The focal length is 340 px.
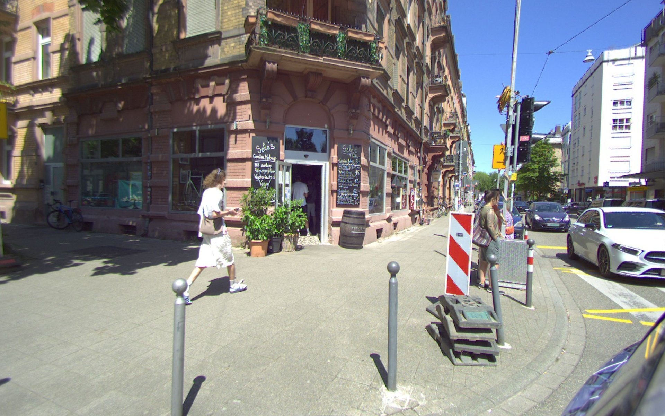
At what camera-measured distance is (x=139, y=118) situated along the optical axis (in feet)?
32.2

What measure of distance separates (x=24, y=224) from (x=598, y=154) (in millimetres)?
54060

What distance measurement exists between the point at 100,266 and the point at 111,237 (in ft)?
13.0

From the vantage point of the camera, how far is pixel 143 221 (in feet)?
32.2

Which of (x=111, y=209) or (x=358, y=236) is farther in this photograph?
(x=111, y=209)

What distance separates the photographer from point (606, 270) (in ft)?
22.7

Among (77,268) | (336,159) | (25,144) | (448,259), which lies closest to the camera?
(77,268)

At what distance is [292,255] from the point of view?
7493 mm

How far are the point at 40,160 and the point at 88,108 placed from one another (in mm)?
3463

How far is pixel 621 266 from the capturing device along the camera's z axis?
256 inches

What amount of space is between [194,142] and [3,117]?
26.5 ft

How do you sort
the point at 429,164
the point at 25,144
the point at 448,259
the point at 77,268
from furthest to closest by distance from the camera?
the point at 429,164 → the point at 25,144 → the point at 448,259 → the point at 77,268

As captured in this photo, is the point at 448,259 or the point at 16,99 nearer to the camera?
the point at 448,259

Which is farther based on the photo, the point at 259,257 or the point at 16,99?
the point at 16,99

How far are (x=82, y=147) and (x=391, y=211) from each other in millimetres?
11432

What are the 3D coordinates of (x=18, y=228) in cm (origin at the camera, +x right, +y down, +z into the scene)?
(-1065, 81, 1184)

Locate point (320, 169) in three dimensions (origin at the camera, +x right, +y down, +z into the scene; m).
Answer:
(-0.22, -0.90, 9.39)

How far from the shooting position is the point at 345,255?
778cm

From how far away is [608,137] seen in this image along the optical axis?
135 ft

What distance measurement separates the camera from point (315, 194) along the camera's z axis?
9357 mm

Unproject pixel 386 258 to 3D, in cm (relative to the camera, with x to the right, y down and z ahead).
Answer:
(134, 119, 786)

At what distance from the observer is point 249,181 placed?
840 cm

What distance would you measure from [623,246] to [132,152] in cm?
1219
